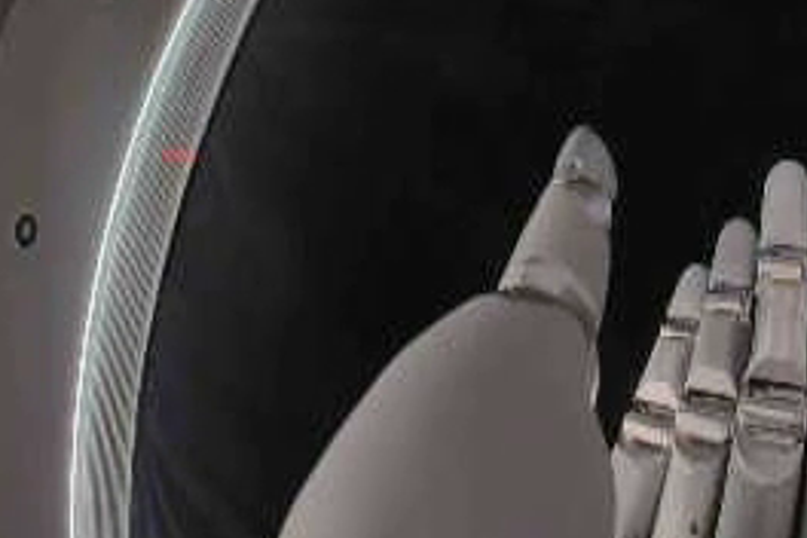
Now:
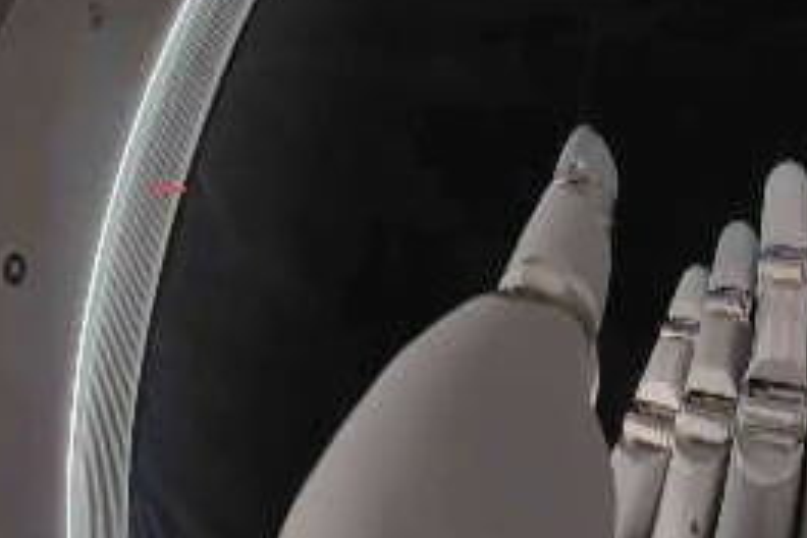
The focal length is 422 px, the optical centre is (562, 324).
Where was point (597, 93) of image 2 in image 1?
[605, 86]
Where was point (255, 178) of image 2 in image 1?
[267, 150]
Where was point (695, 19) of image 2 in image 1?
[708, 17]
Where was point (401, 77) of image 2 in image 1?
[416, 57]
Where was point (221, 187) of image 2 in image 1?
[233, 158]
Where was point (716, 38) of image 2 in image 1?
[728, 36]
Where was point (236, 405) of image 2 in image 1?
[244, 372]
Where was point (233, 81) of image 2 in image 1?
[248, 52]
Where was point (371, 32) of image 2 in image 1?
[387, 10]
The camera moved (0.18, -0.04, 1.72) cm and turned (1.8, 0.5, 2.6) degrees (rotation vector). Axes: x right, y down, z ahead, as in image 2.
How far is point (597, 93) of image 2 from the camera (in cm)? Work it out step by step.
Match in image 1: (605, 86)
Lens distortion: too large to triangulate
Depth ~ 63.5 cm
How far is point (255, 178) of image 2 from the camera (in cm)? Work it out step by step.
Match in image 1: (267, 150)
Lens distortion: too large to triangulate
Depth ~ 84.6 cm
